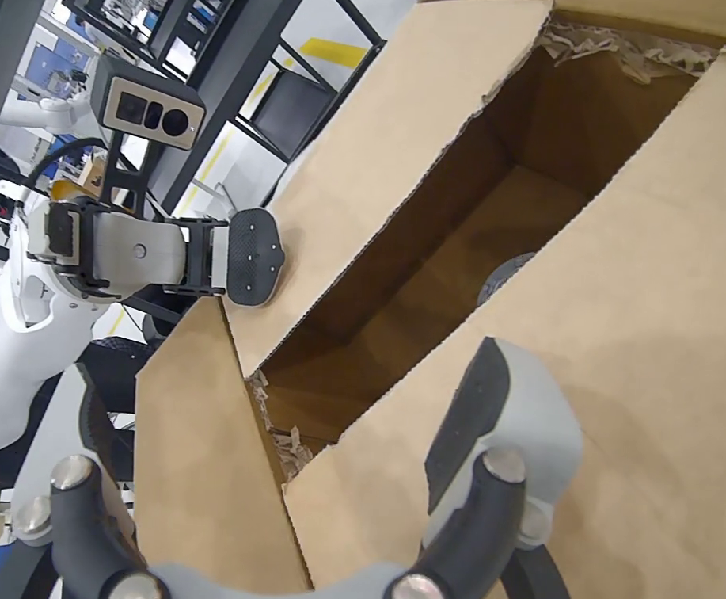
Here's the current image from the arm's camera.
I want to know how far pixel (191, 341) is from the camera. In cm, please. About 27.8 cm.
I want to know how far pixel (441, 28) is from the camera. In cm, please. About 22.1 cm.
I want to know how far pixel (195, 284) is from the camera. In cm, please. About 23.9 cm.
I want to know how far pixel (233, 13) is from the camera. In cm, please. About 79.3 cm.
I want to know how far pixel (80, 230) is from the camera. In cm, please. About 18.7 cm.
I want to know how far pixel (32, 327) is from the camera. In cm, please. About 30.2 cm.
